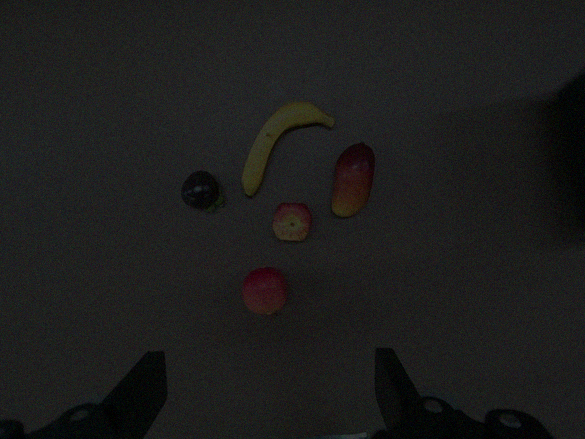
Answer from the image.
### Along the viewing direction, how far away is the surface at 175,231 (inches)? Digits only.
24.5

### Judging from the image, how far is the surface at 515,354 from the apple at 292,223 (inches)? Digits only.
19.1

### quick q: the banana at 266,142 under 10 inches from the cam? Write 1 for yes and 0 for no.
0

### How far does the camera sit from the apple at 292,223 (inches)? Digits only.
22.2

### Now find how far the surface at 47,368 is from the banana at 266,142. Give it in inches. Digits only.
23.0

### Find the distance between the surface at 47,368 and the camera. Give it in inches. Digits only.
25.8

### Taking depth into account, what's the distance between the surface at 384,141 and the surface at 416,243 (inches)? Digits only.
7.4

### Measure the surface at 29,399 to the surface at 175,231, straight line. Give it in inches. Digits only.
16.9

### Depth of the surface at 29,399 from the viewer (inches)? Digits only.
26.1

